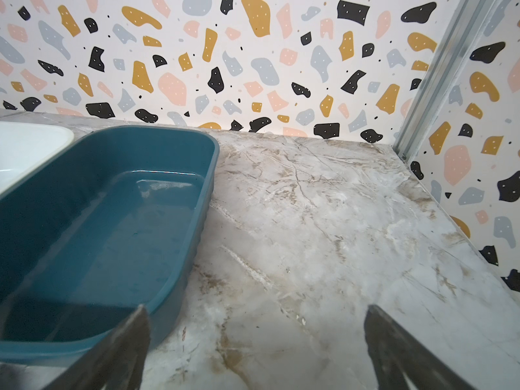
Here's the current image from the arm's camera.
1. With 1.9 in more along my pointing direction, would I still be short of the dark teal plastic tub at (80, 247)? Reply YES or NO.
YES
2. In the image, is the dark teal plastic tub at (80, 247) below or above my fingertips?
above
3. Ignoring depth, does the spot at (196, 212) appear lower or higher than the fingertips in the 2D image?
higher
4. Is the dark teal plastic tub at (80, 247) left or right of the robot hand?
left
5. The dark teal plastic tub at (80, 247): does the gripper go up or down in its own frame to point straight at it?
down
